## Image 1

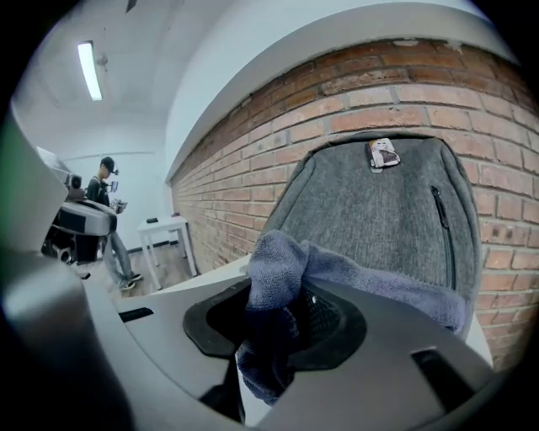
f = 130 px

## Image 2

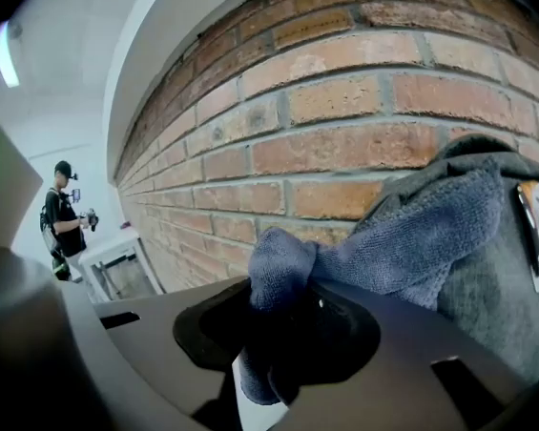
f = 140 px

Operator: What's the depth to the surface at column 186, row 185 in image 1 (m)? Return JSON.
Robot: {"estimate_m": 1.239}
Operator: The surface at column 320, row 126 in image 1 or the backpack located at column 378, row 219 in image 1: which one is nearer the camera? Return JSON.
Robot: {"estimate": "backpack located at column 378, row 219 in image 1"}
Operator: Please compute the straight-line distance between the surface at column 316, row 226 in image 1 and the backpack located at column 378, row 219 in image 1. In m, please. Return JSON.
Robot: {"estimate_m": 0.064}
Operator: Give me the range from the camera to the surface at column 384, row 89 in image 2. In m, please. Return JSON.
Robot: {"estimate_m": 0.089}
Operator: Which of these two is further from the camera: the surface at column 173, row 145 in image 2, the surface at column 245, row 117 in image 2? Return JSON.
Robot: {"estimate": "surface at column 173, row 145 in image 2"}
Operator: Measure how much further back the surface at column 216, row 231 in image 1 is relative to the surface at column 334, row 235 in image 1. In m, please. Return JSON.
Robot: {"estimate_m": 0.670}
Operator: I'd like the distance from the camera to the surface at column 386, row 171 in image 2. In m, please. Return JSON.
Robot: {"estimate_m": 0.118}
